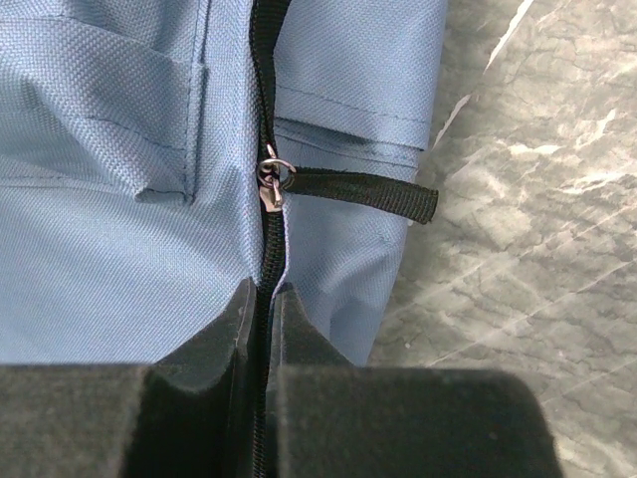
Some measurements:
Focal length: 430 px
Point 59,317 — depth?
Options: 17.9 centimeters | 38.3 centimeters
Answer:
17.9 centimeters
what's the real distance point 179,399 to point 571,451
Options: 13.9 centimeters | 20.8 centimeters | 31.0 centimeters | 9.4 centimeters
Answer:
20.8 centimeters
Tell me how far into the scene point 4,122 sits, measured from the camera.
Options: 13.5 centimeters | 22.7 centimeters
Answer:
13.5 centimeters
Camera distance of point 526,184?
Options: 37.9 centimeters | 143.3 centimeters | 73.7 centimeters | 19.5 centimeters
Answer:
19.5 centimeters
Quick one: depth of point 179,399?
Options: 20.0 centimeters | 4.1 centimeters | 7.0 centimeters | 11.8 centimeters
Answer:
4.1 centimeters
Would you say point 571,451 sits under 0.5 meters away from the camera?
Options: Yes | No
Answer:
Yes
